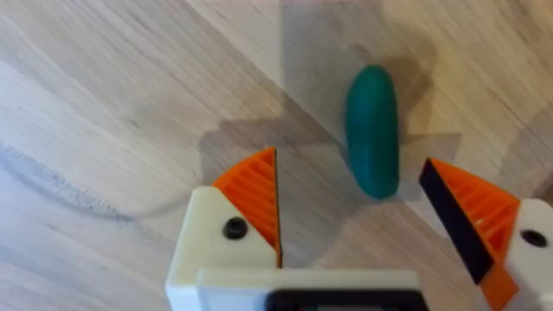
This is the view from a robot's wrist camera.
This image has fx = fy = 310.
What's the camera depth reading for the spot at pixel (371, 129) in cm? Answer in JSON.
Answer: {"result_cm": 18.0}
Find the distance between the vegetable seen at (372, 142) and the camera. [cm] Answer in JSON.
Answer: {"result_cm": 18.3}
I need the actual distance from the spot at pixel (371, 129) to the vegetable seen at (372, 142), not the on-screen one. [cm] Answer in JSON.
Answer: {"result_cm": 0.8}
Depth to the spot at pixel (119, 20), please. [cm] Answer in JSON.
Answer: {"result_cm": 17.1}
In this image, is the spot at pixel (187, 137) over 9 cm away from the camera? Answer in JSON.
Answer: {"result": true}
Can you tell if the spot at pixel (331, 241) is closer to the camera than the spot at pixel (203, 45)? Answer in JSON.
Answer: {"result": false}
The spot at pixel (295, 42) is how far from the camera in cm? Answer in JSON.
Answer: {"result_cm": 18.4}
How far does the spot at pixel (13, 195) lie from the point of view of this shot in cm? Answer in JSON.
Answer: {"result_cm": 20.9}
